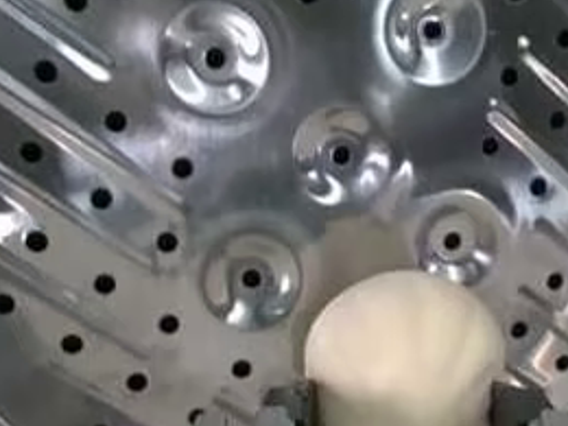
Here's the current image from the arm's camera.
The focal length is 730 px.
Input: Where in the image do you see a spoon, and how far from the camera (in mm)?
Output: There isn't a spoon in this view.
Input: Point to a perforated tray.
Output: column 101, row 66
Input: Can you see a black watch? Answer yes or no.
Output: no
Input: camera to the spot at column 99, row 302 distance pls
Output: approximately 245 millimetres
